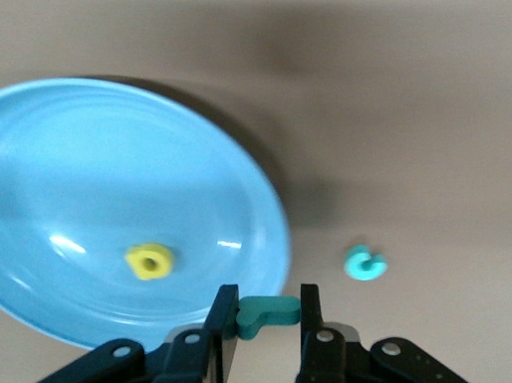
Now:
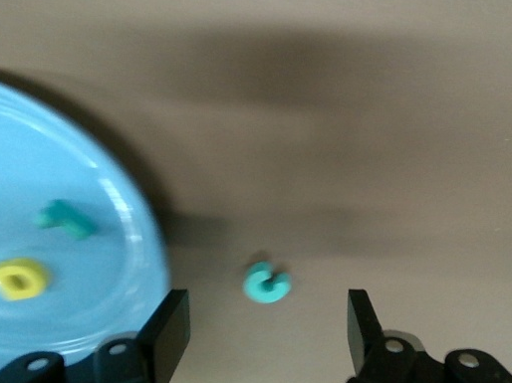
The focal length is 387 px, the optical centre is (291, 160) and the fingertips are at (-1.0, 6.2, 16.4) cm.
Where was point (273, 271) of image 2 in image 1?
[371, 253]
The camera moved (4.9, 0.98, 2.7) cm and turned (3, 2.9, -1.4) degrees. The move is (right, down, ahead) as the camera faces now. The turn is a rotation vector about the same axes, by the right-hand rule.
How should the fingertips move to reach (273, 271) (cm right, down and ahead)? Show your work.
Match in image 1: (371, 253)
Lens distortion: small
With the camera's turn undone = (371, 253) rotated by (-3, -2.9, 1.4) degrees = (349, 275)
Shift in x = 349 - 273 = 76 px
Pixels from centre = 349 - 291 = 58 px
Depth = (focal length * move right - pixels from centre * move ahead) / shift = (387 * 4.9 - 58 * 2.7) / 76 = (1896.3 - 156.6) / 76 = 1739.7 / 76 = 22.9 cm
Right of the camera = (x - centre x) * depth / focal length = (273 - 291) * 22.9 / 387 = -1.1 cm
Down from the camera = (y - centre y) * depth / focal length = (271 - 160) * 22.9 / 387 = 6.6 cm
Offset = (right, down, depth) - fingertips = (-1.1, 6.6, 22.9) - (-1.0, 6.2, 16.4) = (-0.1, 0.4, 6.5) cm
Between the fingers? no
